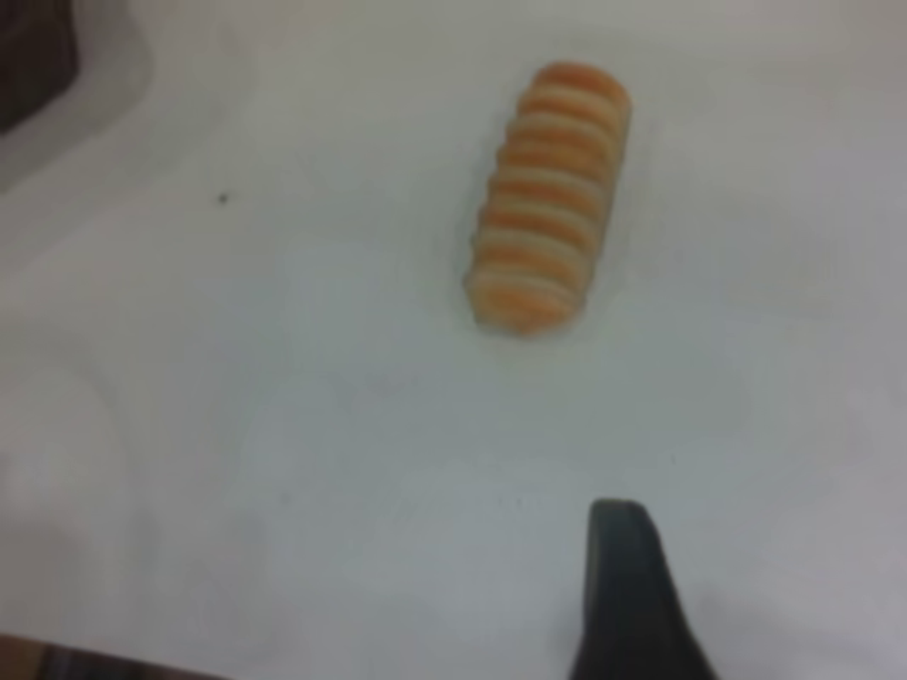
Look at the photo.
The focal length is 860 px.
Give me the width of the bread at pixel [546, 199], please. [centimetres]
6 centimetres

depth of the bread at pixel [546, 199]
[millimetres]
423 millimetres

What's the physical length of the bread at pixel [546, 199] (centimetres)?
14 centimetres

